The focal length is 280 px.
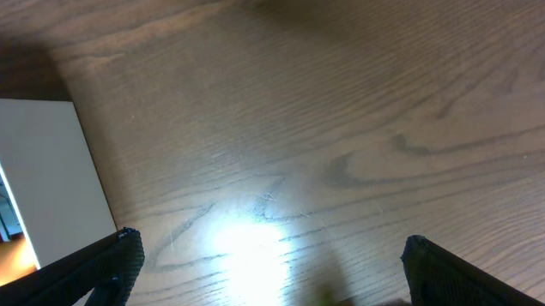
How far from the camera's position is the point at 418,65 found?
0.948 feet

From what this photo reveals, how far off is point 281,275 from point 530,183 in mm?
297

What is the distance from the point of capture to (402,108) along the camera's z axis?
0.295 m

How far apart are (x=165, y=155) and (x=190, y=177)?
0.035m

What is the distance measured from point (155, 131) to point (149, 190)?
6.6 cm

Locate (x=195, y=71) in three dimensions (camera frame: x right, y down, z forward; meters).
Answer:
(-0.080, -0.085, 0.288)

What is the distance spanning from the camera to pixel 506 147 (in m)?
0.302

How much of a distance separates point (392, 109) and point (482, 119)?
0.099m

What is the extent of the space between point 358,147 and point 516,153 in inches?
6.83

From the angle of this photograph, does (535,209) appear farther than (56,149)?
Yes

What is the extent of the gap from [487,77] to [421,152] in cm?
10.2

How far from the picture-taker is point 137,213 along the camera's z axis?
0.309 meters

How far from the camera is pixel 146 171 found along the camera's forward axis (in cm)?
30.2

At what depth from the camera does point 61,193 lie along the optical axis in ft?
0.803

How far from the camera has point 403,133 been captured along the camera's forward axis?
0.981ft

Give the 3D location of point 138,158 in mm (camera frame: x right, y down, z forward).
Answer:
(-145, 6, 300)

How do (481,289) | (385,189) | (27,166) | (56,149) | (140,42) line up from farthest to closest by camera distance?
(385,189) → (140,42) → (56,149) → (27,166) → (481,289)

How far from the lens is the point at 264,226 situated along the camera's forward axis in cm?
31.2

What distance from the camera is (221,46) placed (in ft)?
0.935

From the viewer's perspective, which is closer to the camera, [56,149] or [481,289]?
[481,289]

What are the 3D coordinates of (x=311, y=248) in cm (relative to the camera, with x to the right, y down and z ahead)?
(4.5, 10.8, 31.7)

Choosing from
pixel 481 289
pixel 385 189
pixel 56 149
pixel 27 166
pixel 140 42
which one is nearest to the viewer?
pixel 481 289

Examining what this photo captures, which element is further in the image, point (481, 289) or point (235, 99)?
point (235, 99)
